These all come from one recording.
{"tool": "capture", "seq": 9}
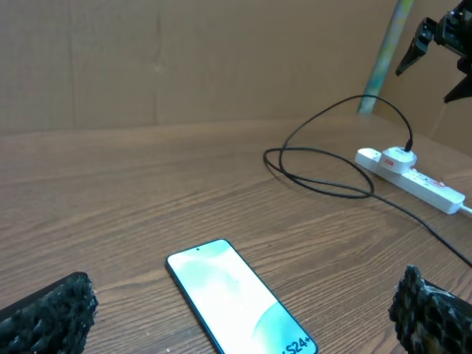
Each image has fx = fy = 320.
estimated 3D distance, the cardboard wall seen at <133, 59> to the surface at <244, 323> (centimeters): 49.4
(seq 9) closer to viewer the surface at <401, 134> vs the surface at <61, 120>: surface at <61, 120>
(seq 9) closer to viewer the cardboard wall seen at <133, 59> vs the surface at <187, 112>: cardboard wall seen at <133, 59>
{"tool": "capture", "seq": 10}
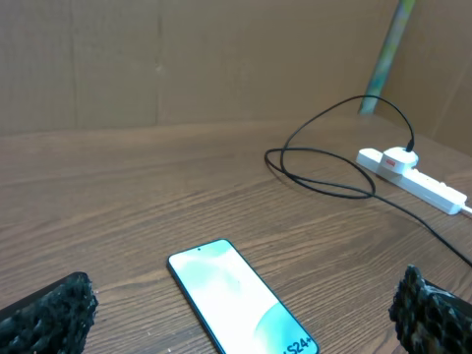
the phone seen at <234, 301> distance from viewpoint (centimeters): 29.7
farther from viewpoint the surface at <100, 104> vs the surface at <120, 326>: surface at <100, 104>
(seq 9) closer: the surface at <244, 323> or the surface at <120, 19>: surface at <244, 323>
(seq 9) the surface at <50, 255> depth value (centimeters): 32.3
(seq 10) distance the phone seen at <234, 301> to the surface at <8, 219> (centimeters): 26.3
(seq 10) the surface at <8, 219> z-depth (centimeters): 35.7
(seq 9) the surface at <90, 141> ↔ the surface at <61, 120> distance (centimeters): 7.3
